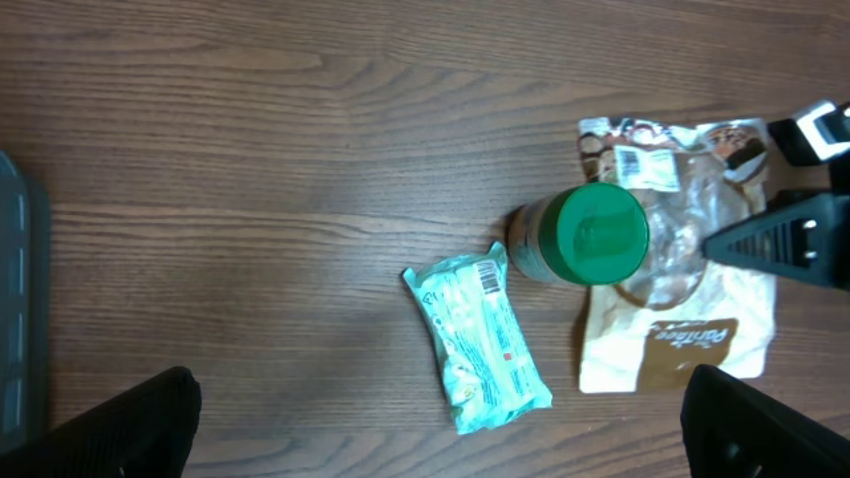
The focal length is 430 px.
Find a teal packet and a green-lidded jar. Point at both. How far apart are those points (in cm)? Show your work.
Teal packet: pixel (494, 385), depth ≈ 30.9 cm
Green-lidded jar: pixel (579, 231), depth ≈ 26.7 cm
Difference across the image ≈ 11.9 cm
Depth difference = 30.9 − 26.7 = 4.2 cm
Straight-line distance = √(difference across the image² + depth difference²) = √(11.9² + 4.2²) = 12.6 cm
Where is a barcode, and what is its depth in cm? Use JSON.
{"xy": [485, 266], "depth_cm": 32.0}
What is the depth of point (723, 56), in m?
0.400
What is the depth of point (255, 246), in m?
0.311
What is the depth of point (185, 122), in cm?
30.8
